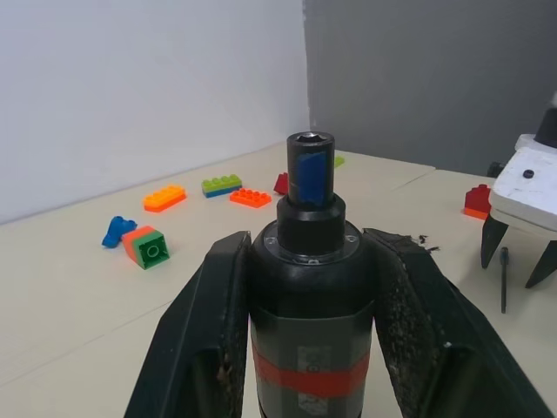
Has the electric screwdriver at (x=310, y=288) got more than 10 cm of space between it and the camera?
No.
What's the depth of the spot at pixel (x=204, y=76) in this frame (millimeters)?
662 mm.
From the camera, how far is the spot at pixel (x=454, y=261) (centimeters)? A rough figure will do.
32 cm.
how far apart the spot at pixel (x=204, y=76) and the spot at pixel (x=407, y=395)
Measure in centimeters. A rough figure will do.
69 cm.
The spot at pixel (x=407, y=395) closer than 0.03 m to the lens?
No.
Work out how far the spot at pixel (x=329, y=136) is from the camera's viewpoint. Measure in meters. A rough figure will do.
0.07 m.
